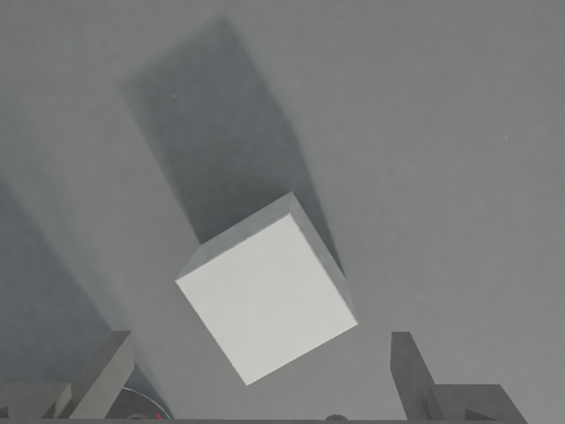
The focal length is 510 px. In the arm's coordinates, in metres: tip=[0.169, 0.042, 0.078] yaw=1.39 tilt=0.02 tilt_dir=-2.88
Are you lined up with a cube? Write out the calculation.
Cube: at (268, 289)
Going straight down, the gripper lands at: (271, 291)
Offset right in the image ≈ -0.001 m
Offset up in the image ≈ 0.001 m
Image right, in the arm's axes = (cos(yaw), sin(yaw)) = (cos(1.39), sin(1.39)) = (0.180, 0.984)
Image up, in the arm's axes = (-sin(yaw), cos(yaw)) = (-0.984, 0.180)
Move = offset right × image right + offset up × image up = -0.001 × (0.180, 0.984) + 0.001 × (-0.984, 0.180) = (-0.001, -0.001) m
New position = tip + move = (0.169, 0.042) + (-0.001, -0.001) = (0.168, 0.041) m
Length of the move = √((-0.001)² + (-0.001)²) = 0.001 m
Lined up (within 0.02 m)? 0.001 < 0.02, so yes
